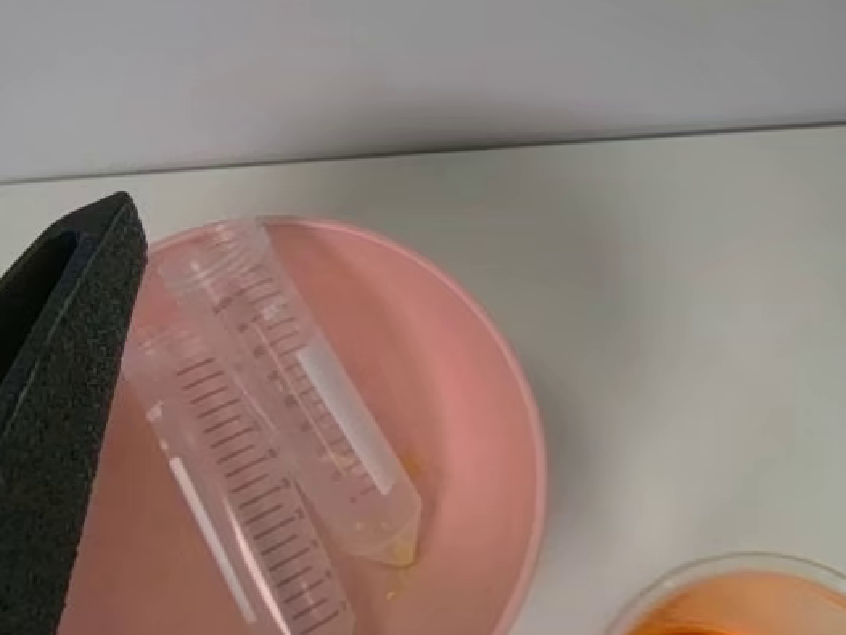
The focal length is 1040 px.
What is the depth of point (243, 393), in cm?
30.1
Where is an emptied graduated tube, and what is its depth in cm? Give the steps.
Location: (238, 299)
Edge pixels: (199, 230), (396, 565)
Span in pixels = √((396 - 199)² + (565 - 230)²) = 389 px
Actual span ≈ 11.8 cm
Distance = focal length × actual span / span in pixels = 1040 × 11.8 / 389 = 31.5 cm
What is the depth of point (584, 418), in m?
0.351
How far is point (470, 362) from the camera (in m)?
0.300
